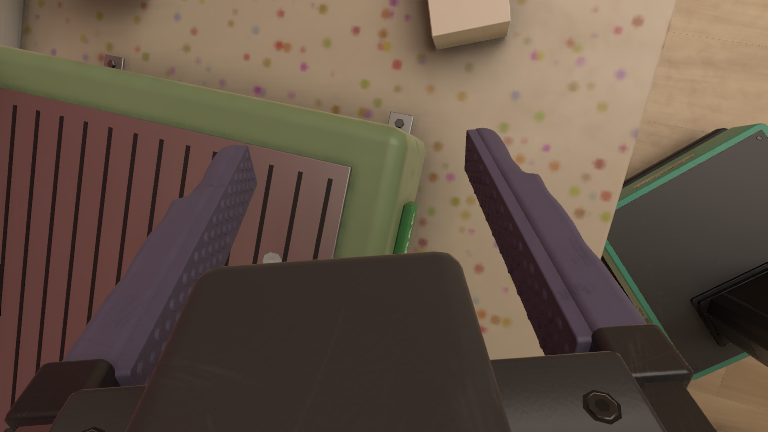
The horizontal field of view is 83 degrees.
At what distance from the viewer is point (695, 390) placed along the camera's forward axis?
3.961ft

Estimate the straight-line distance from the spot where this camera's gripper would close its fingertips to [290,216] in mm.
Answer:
124

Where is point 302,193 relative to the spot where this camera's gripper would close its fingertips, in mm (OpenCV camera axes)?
(-42, 8, 109)

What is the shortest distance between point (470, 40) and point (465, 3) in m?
0.036

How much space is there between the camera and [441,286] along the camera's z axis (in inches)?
1.81

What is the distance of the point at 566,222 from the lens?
0.356 ft

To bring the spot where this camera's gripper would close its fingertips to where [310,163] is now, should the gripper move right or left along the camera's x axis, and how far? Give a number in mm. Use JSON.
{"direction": "left", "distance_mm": 36}

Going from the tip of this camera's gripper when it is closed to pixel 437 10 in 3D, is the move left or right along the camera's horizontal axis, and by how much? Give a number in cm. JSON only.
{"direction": "right", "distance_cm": 5.1}

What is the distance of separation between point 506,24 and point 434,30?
5.5 centimetres

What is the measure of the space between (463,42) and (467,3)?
38 millimetres

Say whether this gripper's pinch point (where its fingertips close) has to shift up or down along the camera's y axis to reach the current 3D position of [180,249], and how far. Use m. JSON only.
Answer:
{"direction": "down", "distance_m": 0.031}

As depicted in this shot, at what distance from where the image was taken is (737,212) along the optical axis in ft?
3.037

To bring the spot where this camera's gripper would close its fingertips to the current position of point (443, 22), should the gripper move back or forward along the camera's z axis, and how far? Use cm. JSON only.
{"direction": "forward", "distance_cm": 17.0}

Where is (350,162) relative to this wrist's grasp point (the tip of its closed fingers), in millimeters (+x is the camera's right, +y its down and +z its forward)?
(-11, -11, 104)

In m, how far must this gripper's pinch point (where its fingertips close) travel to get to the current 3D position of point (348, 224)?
0.113

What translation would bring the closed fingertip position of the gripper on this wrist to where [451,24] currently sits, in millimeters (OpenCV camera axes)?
(61, -125, 169)

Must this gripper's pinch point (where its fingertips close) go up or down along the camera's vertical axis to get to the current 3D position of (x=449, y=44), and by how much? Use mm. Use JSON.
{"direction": "up", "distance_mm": 122}

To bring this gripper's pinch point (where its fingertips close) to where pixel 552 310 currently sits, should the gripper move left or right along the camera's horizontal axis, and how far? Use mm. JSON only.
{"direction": "right", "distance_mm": 44}

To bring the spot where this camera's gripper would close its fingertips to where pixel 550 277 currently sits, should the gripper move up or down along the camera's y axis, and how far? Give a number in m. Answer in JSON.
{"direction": "down", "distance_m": 0.036}

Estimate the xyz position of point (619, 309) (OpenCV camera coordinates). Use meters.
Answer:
(0.045, 0.018, 0.084)
